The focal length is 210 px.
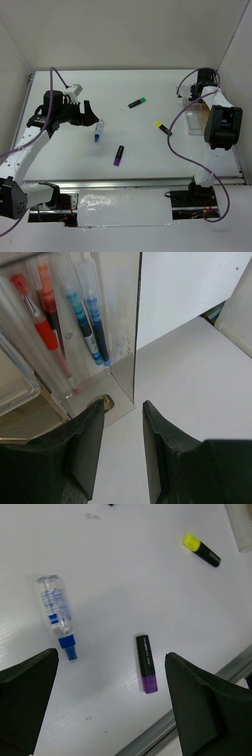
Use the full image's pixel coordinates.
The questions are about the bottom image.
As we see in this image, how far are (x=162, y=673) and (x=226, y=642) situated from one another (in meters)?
0.194

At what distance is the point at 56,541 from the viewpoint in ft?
1.050

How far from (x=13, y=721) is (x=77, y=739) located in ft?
0.893

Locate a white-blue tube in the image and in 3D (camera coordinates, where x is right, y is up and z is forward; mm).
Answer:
(57,612), at (-97, 26, 289)

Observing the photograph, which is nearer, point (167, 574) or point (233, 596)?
point (167, 574)

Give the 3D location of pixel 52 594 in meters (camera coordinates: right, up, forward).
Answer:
(-0.105, 0.051, 0.288)

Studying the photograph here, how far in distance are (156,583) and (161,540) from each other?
0.295 feet

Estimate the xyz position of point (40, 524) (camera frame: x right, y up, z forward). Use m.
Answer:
(-0.131, 0.162, 0.310)

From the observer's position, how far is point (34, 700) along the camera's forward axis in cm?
10.8

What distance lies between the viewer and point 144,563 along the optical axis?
15.44 inches

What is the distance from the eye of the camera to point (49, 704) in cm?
30.5

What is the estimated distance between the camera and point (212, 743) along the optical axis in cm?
7.6

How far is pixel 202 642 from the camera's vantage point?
1.485ft

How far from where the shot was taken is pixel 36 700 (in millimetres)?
111

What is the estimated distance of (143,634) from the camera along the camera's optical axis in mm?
385

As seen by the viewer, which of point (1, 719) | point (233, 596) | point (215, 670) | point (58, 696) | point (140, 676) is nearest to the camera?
point (1, 719)

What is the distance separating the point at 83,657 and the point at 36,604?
108mm

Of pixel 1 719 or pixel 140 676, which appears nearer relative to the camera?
pixel 1 719
